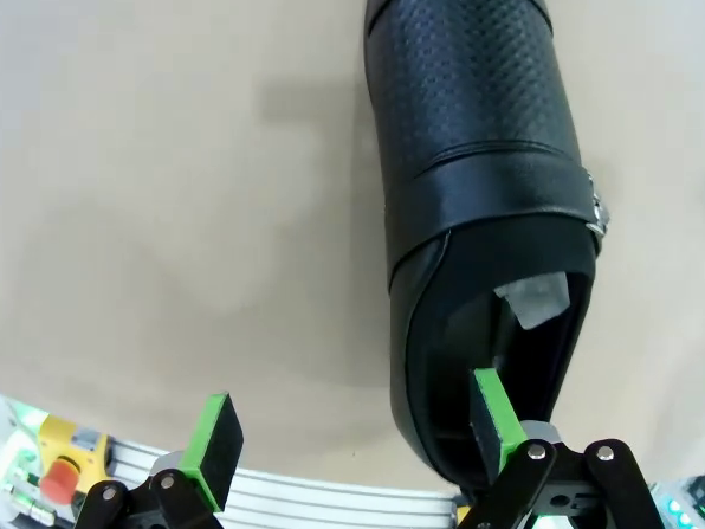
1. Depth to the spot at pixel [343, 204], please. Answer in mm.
about 202 millimeters
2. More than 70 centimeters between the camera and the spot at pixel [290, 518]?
no
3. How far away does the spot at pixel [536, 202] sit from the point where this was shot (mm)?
about 119 millimeters
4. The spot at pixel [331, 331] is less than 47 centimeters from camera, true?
yes
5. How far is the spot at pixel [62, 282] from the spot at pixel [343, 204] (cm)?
about 16.0 centimeters
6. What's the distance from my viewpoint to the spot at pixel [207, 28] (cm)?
about 16.8 centimeters
